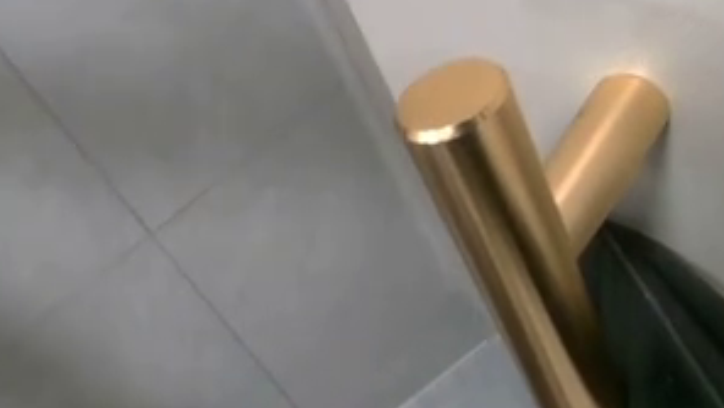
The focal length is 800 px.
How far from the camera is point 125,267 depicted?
2.146 feet

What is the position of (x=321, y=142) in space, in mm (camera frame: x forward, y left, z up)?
(693, 36, 51)

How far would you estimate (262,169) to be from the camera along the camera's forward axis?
676 mm

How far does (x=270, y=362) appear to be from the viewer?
76.9 cm

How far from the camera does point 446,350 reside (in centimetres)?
86.4

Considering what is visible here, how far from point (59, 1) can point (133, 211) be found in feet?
0.58

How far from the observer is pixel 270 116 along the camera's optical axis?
0.66m

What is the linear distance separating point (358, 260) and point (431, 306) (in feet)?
0.36

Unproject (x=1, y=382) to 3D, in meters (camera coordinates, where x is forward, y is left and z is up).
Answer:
(0.631, 0.305, -0.151)

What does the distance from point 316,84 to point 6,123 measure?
248 millimetres

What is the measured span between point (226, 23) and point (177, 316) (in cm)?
26.1

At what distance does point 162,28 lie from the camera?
1.918 feet

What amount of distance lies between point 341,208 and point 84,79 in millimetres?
262

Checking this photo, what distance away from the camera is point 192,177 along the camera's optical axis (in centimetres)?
64.8

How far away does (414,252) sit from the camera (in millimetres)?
792

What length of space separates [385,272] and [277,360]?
13.4 centimetres

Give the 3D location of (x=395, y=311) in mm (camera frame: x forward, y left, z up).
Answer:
(813, -30, -108)

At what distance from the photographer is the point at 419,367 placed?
2.821 feet
